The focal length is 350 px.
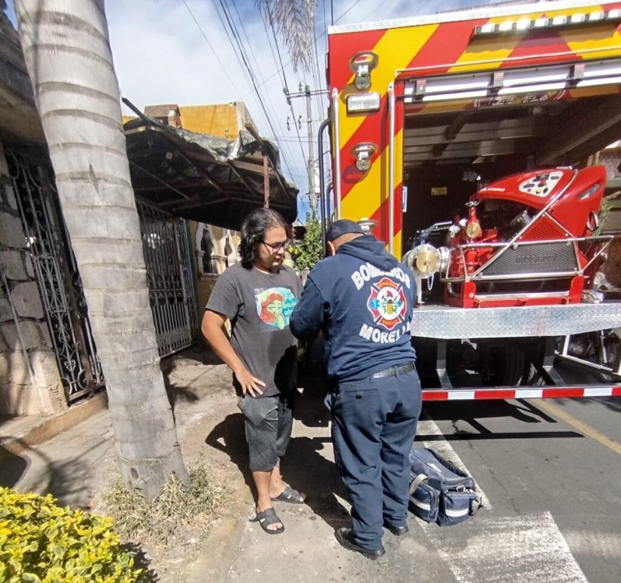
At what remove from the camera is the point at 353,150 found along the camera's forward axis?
263 centimetres

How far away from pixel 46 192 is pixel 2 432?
2.27 m

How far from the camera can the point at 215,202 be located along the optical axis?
555 cm

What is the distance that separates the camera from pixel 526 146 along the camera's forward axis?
409cm

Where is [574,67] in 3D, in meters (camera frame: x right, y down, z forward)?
(1.75, -1.48, 2.30)

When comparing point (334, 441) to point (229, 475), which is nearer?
point (334, 441)

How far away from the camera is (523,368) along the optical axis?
3.22 m

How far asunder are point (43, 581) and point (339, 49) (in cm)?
309

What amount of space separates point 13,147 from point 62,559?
3.54m

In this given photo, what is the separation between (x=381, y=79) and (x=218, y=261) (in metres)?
7.63

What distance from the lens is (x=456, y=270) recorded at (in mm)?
2814

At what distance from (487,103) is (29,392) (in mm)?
4567

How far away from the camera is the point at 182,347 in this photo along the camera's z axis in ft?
20.7

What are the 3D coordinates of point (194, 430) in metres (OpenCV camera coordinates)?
(-1.08, 1.28, 3.21)

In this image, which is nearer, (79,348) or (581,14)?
(581,14)

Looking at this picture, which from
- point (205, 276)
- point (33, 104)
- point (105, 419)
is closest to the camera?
point (33, 104)

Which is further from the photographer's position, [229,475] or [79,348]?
[79,348]

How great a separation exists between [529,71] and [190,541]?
3595 millimetres

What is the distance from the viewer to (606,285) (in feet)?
10.7

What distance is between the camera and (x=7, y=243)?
2992 mm

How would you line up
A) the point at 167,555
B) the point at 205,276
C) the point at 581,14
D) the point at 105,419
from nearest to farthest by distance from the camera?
the point at 167,555 → the point at 581,14 → the point at 105,419 → the point at 205,276

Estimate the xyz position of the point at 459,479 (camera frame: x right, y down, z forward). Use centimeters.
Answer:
(94, 118, 218)

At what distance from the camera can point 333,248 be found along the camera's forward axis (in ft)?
6.69
